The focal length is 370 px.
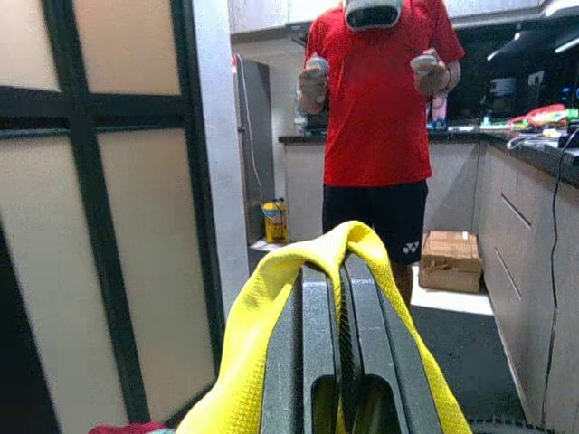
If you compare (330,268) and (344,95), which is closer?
(330,268)

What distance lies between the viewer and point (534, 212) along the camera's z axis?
1037 mm

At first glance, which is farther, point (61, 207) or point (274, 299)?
point (61, 207)

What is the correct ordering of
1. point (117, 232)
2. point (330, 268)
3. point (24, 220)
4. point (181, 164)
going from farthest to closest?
point (181, 164), point (117, 232), point (24, 220), point (330, 268)

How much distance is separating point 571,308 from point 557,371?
0.597 ft

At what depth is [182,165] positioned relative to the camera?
1028 mm

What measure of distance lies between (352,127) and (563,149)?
0.52 metres

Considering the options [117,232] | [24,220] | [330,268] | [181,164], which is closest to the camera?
[330,268]

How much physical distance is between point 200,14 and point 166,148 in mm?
407

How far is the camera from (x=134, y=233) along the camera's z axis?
89.2 centimetres

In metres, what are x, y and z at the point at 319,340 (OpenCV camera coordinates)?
(0.006, 0.026, 0.072)

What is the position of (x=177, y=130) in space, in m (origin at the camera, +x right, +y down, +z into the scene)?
(-0.310, -0.222, 1.007)

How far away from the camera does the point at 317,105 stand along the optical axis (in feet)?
3.80

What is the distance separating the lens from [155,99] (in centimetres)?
92.9

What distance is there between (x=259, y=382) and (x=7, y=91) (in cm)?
79.3

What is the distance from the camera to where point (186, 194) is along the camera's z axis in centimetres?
105.4

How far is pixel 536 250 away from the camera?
1.00 metres

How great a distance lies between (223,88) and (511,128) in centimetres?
118.5

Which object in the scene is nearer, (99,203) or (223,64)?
(99,203)

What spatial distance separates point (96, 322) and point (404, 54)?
1.04 m

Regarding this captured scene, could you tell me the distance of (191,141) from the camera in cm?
105.3

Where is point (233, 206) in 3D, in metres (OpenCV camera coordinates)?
(-0.192, -0.015, 1.256)

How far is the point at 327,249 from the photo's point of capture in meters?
0.10
